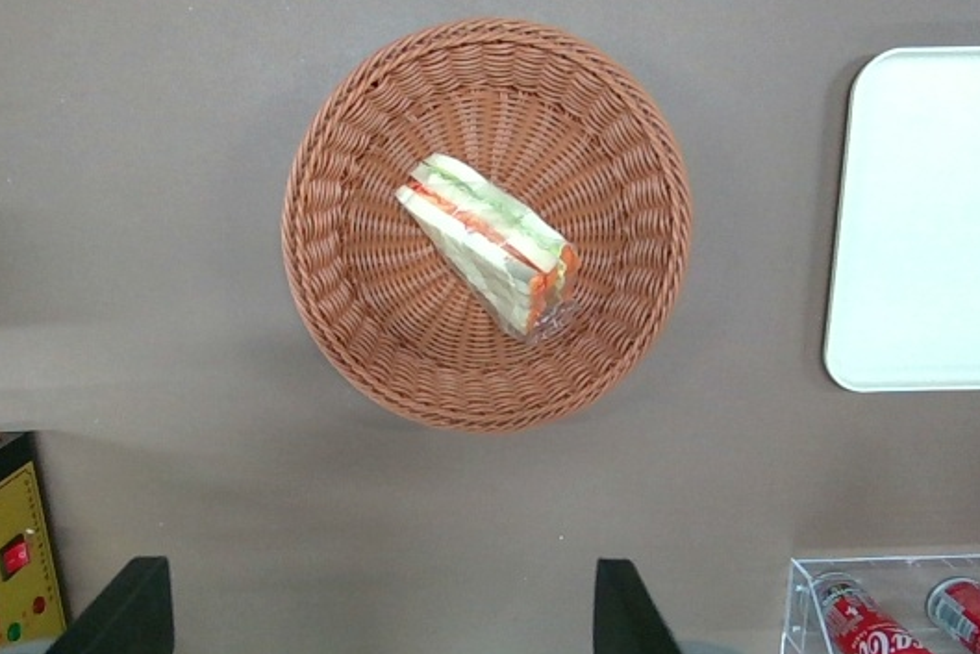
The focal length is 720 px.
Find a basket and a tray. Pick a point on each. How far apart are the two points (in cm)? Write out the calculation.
Basket: at (382, 351), depth: about 56.2 cm
Tray: at (938, 217), depth: about 56.2 cm
Difference in the image plane: about 45.0 cm
Depth difference = 56.2 - 56.2 = 0.0 cm
Distance = sqrt(difference in the image plane^2 + depth difference^2) = sqrt(45.0^2 + 0.0^2) = 45.0 cm
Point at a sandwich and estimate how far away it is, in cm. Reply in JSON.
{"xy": [490, 239], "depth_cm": 46.4}
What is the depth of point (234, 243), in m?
0.570
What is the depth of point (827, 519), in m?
0.622
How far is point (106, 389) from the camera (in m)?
0.597
